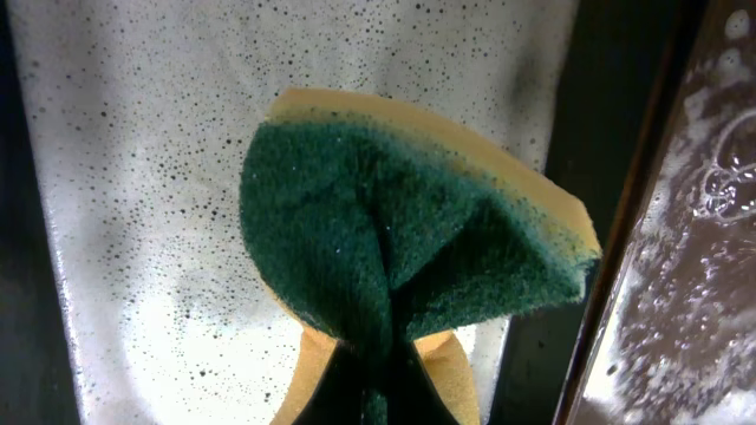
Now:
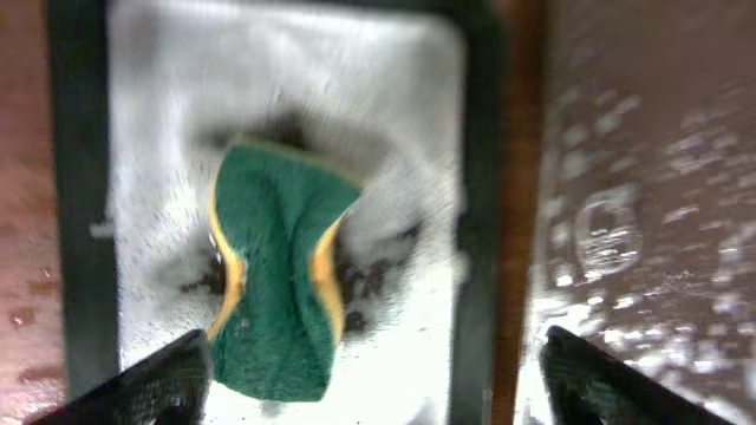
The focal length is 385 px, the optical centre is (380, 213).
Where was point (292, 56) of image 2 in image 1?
out of view
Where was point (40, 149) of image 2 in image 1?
out of view
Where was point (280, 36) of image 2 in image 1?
out of view
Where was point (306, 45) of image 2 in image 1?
out of view
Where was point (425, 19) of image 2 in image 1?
out of view
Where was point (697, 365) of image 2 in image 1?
out of view
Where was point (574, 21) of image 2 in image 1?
out of view
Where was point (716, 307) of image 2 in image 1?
out of view
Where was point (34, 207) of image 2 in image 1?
out of view
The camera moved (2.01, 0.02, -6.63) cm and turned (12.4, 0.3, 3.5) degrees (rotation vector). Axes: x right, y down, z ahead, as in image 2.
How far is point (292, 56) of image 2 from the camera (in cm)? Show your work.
In image 1: out of view, so can't triangulate
Depth ≈ 19.5 cm
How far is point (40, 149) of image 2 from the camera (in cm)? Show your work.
In image 1: out of view, so can't triangulate
Depth ≈ 17.7 cm
